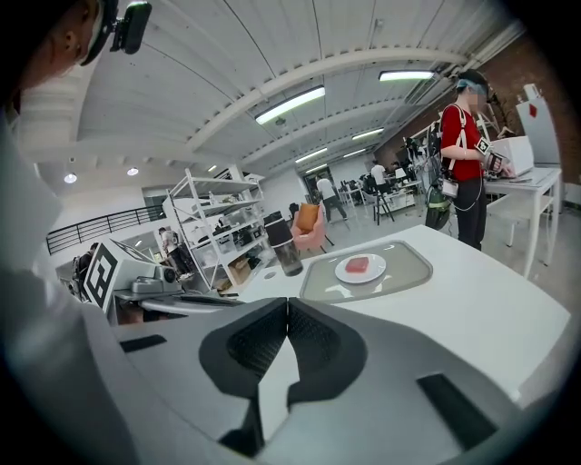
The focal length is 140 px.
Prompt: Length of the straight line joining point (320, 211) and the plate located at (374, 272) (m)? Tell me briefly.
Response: roughly 2.23 metres

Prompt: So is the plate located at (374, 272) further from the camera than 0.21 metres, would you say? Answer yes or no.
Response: yes

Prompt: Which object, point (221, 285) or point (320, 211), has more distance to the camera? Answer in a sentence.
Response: That would be point (320, 211).

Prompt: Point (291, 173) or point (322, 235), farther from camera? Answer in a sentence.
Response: Point (291, 173) is further away.

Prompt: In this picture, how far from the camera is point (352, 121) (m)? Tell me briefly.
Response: Approximately 3.38 metres.

